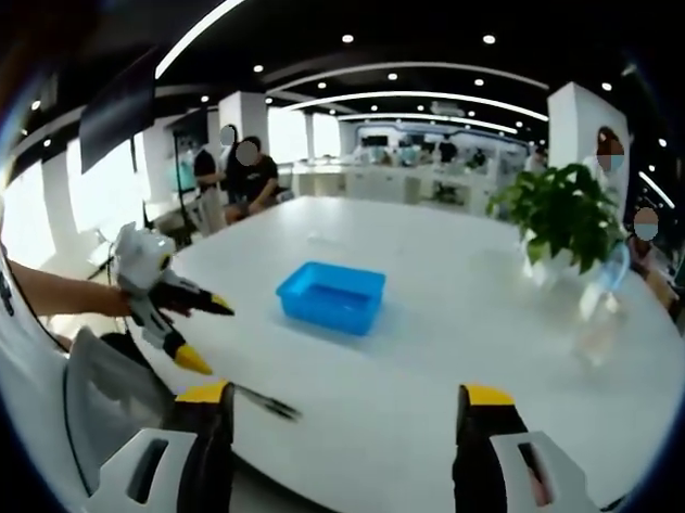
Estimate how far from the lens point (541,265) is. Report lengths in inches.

That's 17.1 inches.

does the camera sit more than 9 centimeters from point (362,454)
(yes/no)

yes

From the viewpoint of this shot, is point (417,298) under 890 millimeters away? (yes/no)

yes

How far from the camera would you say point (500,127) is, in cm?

Close to 377.4 centimeters.

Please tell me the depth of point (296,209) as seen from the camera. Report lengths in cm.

Its depth is about 107.9 centimeters.

